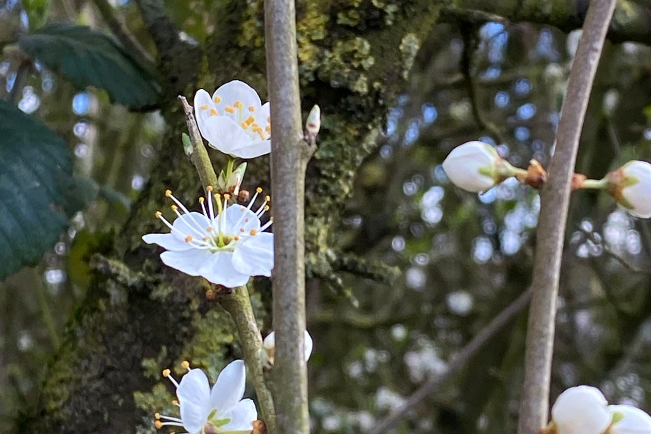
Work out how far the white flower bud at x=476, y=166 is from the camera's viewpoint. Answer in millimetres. I'd estimate 191 mm.
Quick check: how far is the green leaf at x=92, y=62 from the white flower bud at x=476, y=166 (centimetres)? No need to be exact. Roughly 14 cm in a straight line.
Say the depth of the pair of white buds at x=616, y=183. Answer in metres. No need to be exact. Maybe 0.19 m.
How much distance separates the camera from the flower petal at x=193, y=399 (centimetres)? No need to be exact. Looks like 19 cm.
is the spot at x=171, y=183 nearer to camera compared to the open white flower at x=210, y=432 nope
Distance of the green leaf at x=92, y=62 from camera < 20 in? yep
